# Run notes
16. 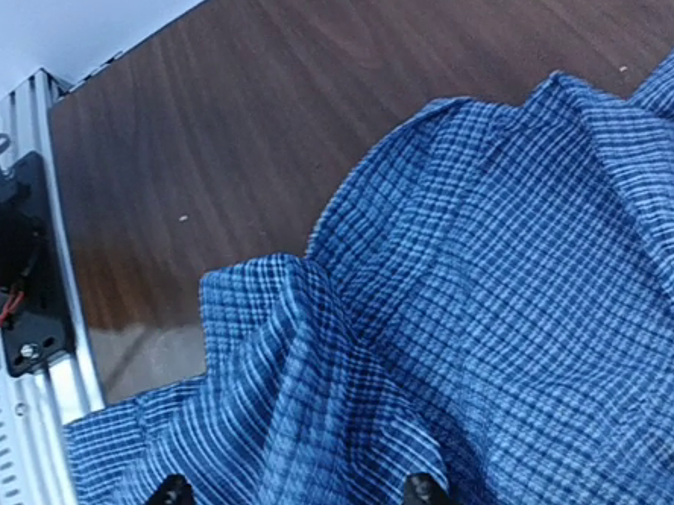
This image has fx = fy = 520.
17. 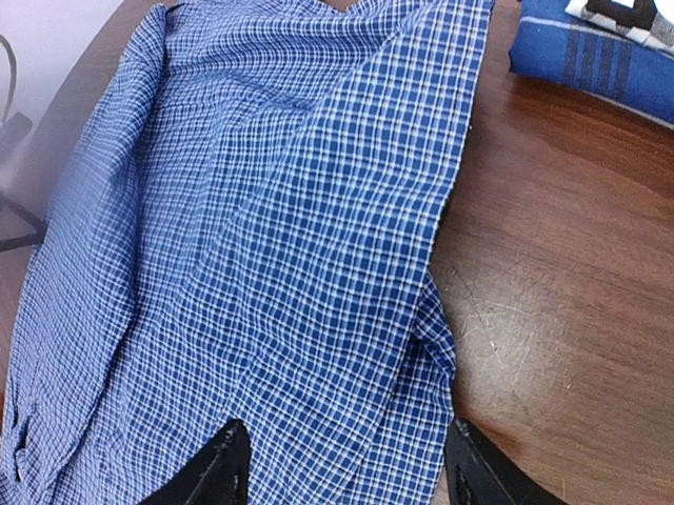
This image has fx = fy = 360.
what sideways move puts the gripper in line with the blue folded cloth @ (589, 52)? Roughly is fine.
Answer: Right by 117 millimetres.
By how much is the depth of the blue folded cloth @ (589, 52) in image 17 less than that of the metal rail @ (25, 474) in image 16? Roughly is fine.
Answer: 193 millimetres.
